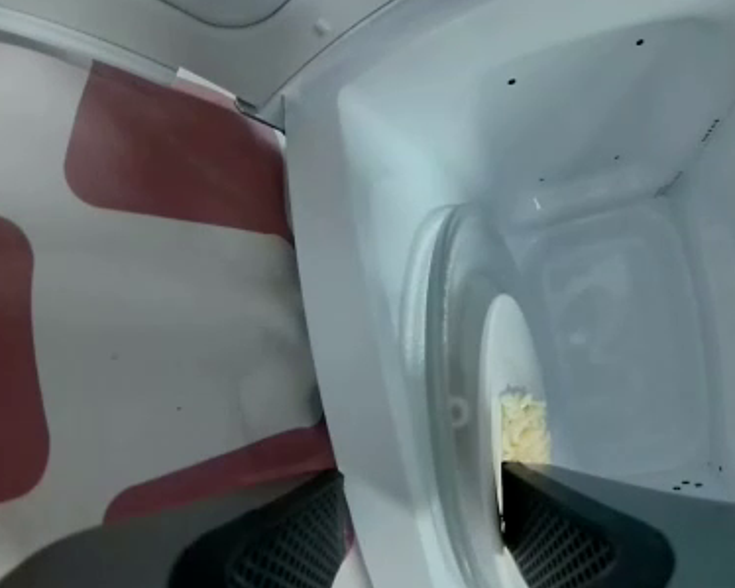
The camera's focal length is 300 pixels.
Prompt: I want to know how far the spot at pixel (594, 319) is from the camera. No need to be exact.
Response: ~241 mm

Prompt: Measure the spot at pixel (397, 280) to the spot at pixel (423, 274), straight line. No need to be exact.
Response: ~15 mm

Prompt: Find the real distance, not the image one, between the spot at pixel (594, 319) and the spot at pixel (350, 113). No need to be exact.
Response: ~286 mm

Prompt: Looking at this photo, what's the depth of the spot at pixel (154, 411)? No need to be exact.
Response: ~70 mm

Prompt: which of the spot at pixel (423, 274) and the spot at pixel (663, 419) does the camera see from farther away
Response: The spot at pixel (663, 419)

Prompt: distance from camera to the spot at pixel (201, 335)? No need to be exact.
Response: ~87 mm

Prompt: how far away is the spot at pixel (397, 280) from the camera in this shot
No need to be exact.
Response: ~94 mm

